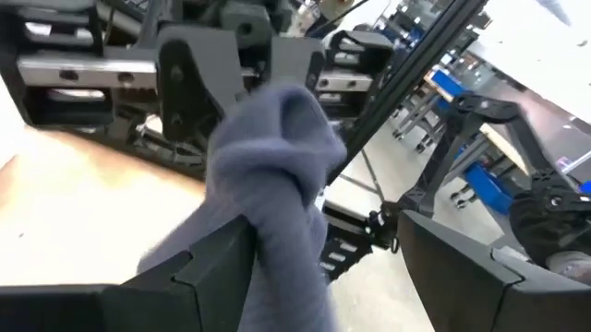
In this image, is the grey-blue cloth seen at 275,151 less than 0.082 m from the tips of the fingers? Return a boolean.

true

